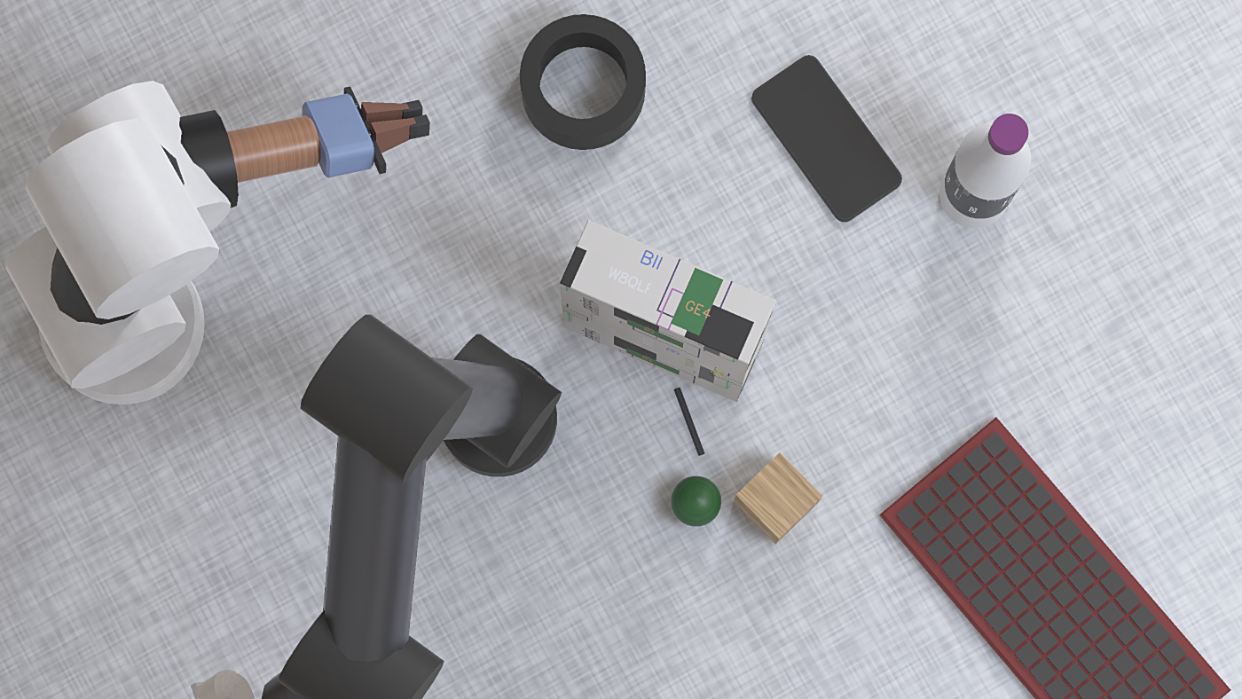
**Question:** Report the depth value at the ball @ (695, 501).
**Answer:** 245 cm.

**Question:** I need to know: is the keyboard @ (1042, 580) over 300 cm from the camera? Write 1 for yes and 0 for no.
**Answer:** 0

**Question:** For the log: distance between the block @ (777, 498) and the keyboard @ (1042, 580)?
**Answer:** 24 cm.

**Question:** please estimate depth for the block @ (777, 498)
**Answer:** 244 cm.

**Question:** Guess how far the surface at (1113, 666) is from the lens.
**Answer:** 246 cm.

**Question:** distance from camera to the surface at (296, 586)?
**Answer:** 248 cm.

